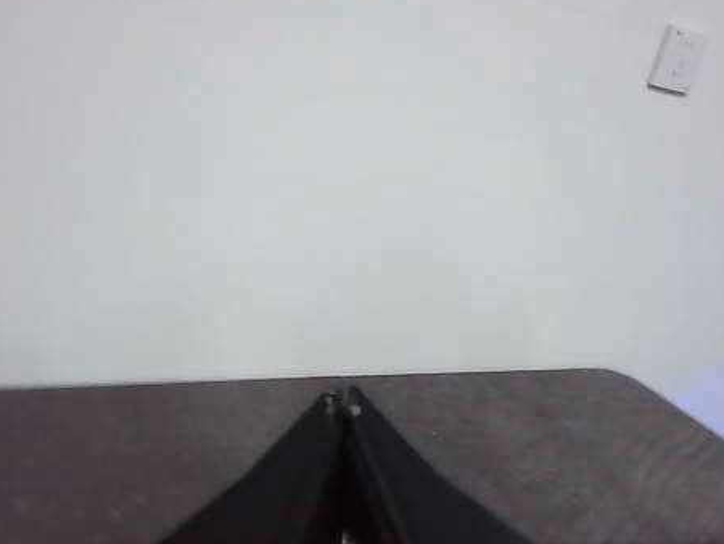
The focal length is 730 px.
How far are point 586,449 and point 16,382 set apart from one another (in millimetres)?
711

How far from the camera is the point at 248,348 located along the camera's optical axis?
896 mm

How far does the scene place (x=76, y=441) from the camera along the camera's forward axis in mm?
724

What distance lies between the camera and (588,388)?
1.170 metres

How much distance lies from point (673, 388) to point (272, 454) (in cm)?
125.8

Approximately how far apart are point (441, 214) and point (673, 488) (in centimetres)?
45.7

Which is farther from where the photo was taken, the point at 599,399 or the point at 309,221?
the point at 599,399

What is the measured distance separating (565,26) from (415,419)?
0.523 m

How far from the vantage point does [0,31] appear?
668 mm

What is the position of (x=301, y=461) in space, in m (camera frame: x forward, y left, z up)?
(0.100, 0.008, -0.026)

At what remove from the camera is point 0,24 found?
0.666m

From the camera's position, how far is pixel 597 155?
39.13 inches

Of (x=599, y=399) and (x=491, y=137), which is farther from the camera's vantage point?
(x=599, y=399)

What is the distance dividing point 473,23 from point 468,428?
50.3 cm

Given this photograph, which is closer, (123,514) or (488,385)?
(123,514)

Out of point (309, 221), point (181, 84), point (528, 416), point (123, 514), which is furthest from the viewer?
point (528, 416)

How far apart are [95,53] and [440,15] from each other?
37.9cm

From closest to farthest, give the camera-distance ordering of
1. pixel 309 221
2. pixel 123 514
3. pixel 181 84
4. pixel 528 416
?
pixel 123 514 < pixel 181 84 < pixel 309 221 < pixel 528 416

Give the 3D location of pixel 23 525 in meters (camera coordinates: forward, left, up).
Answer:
(0.610, 0.283, -0.212)

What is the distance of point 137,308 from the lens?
2.688 ft

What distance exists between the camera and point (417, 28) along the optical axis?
82.8 cm

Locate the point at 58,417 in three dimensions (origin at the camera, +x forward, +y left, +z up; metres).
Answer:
(0.752, 0.314, -0.151)

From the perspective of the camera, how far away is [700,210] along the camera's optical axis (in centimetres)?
110.3
